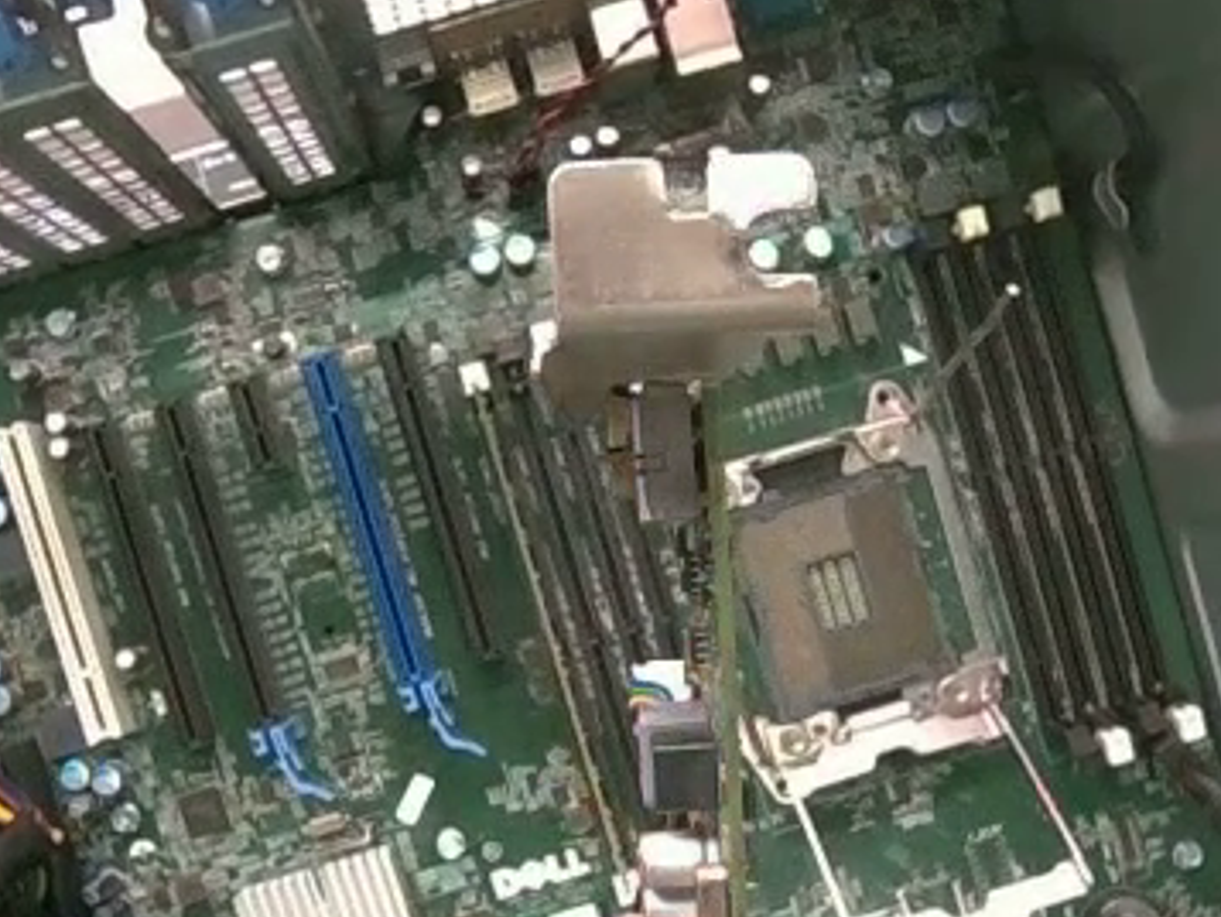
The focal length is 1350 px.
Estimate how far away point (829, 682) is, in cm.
36.5
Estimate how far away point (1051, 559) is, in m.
0.366
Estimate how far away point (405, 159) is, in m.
0.358
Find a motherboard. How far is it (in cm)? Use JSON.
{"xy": [367, 631], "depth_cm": 36.2}
